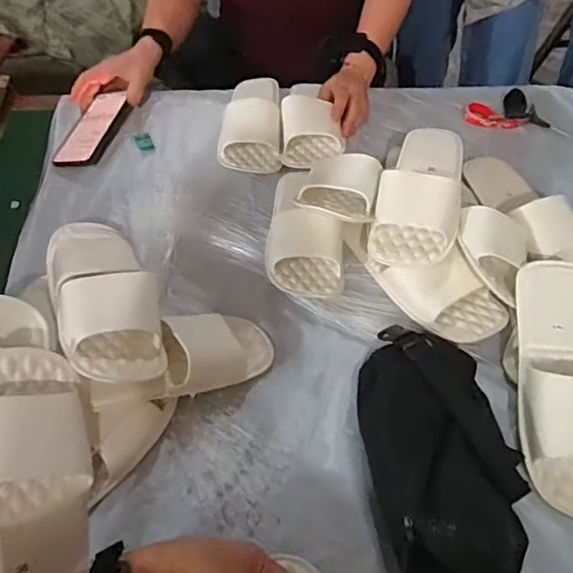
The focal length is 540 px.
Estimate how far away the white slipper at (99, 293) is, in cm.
60.5
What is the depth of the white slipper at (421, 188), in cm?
69.3
